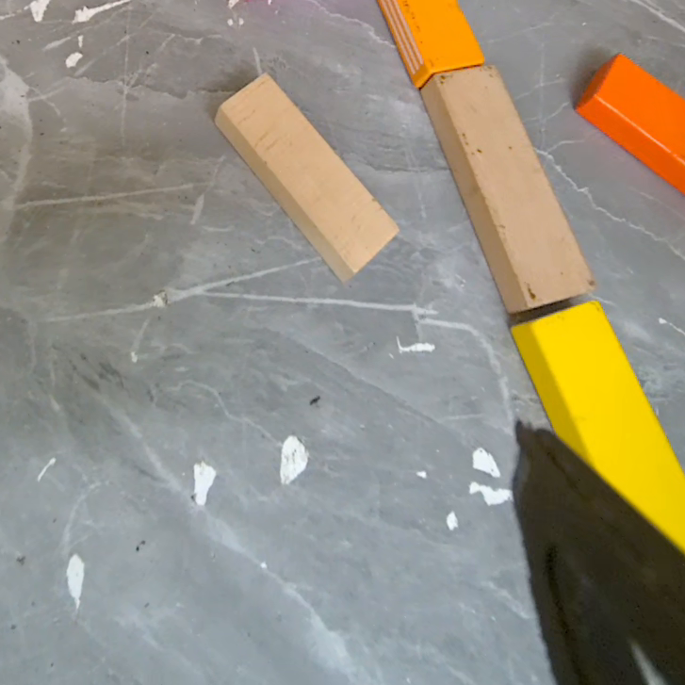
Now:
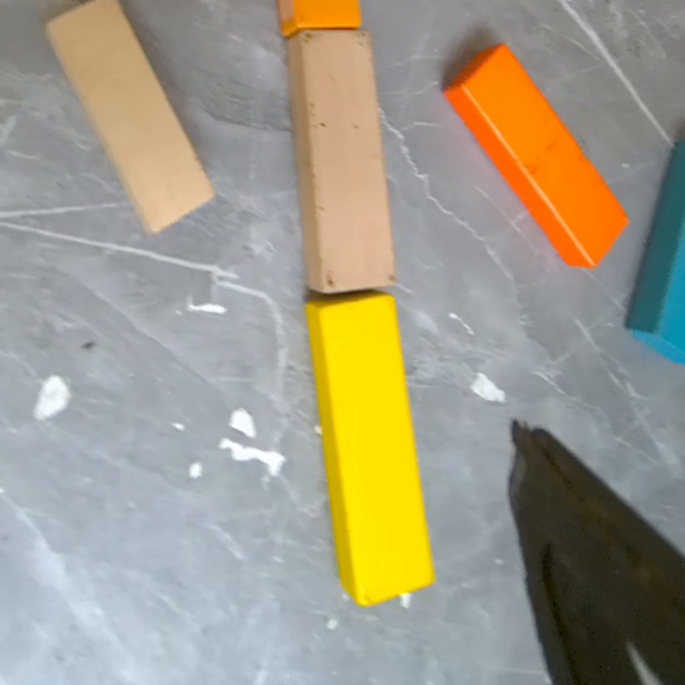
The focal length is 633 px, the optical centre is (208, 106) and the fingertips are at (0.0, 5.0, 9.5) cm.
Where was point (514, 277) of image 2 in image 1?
out of view
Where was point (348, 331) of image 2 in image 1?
[565, 343]
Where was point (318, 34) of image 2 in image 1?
[450, 75]
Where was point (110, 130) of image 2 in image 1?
[292, 186]
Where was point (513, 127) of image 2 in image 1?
[657, 124]
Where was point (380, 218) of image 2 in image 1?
[560, 226]
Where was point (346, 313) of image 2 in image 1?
[558, 324]
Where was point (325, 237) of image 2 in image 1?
[514, 253]
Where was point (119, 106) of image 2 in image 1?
[295, 163]
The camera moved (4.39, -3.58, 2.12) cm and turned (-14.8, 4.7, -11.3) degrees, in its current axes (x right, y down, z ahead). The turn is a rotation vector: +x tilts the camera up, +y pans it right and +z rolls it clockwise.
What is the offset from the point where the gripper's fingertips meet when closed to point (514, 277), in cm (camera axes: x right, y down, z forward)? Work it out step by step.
In image 1: out of view, so can't triangulate
Depth ≈ 26.0 cm
Right of the camera ≈ 12.5 cm
Down from the camera ≈ 6.6 cm
From the fingertips = (right, down, depth) - fingertips = (12.5, 6.6, 26.0) - (0.0, 5.0, 9.5) = (12.5, 1.6, 16.5) cm
Between the fingers? no
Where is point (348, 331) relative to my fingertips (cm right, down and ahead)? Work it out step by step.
In image 1: (565, 343)
Lens distortion: small
Corrected for the turn = (565, 343) rotated by (14.8, -4.7, 11.3) degrees = (446, 218)
Shift in y = 218 - 331 = -113 px
Pixels from centre = 218 - 106 = 112 px
Depth = (focal length · move down - pixels from centre · move ahead) / shift = (633 · (-3.58) - 112 · 2.12) / (-113) = (-2266.14 - 237.44) / (-113) = -2503.58 / (-113) = 22.2 cm
Right of the camera ≈ 4.9 cm
Down from the camera ≈ 7.4 cm
From the fingertips = (right, down, depth) - fingertips = (4.9, 7.4, 22.2) - (0.0, 5.0, 9.5) = (4.9, 2.4, 12.7) cm
Between the fingers? no
